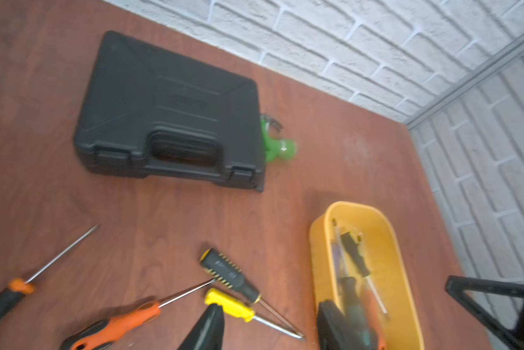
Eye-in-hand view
1. Someone told to hand over the left one of the large screwdriver at (215, 263) and the small orange screwdriver at (105, 332), as seen in this photo, gives the large screwdriver at (215, 263). Was that wrong?
yes
2. Of the large screwdriver at (215, 263) or the small orange screwdriver at (105, 332), which would a right-moving sweep hit last?
the large screwdriver
